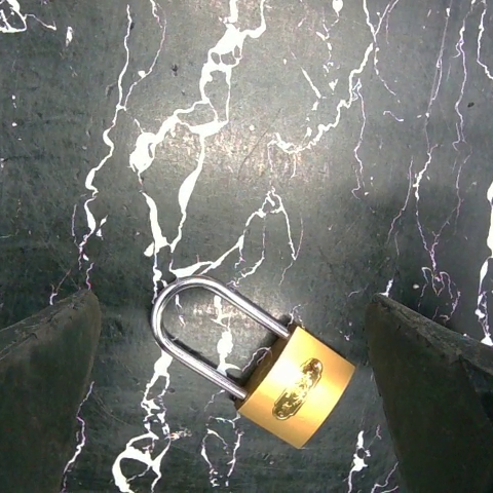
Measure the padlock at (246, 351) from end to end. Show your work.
Actual span ≈ 11.4 cm
Edge pixels: (163, 290), (329, 413)
Span in pixels = sqrt((329 - 163)^2 + (413 - 290)^2) = 207 px
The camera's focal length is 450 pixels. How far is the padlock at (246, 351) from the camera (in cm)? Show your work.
Distance = focal length * actual span / span in pixels = 450 * 11.4 / 207 = 24.8 cm
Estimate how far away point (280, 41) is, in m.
0.232
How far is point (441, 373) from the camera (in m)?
0.095
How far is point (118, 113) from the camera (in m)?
0.218
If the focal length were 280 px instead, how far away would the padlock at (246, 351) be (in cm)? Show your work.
Distance = focal length * actual span / span in pixels = 280 * 11.4 / 207 = 15.4 cm
